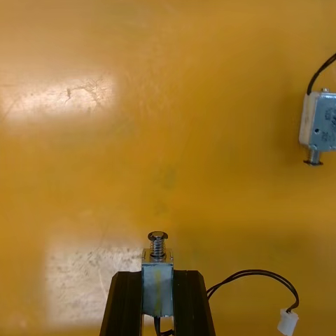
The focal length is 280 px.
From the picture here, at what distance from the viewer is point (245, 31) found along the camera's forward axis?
101mm

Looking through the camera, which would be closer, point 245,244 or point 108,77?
point 108,77

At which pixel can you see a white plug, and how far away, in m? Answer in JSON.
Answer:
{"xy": [287, 321], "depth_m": 0.138}

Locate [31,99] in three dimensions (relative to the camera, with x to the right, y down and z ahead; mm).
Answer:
(-56, -28, 109)

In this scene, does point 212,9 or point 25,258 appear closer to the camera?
point 212,9

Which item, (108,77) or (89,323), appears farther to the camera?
(89,323)

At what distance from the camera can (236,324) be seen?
0.458ft

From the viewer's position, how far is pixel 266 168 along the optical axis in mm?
116

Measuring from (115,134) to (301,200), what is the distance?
0.276 feet

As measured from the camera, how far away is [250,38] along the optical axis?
0.334 feet

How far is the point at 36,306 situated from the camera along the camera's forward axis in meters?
0.139

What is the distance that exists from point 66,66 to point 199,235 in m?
0.091

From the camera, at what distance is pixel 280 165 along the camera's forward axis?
0.116 meters

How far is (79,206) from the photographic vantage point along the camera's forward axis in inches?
4.83

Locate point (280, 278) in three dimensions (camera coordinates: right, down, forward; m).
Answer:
(0.053, 0.051, 0.132)

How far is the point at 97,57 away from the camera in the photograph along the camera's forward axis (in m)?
0.105

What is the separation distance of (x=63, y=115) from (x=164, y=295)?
80 millimetres
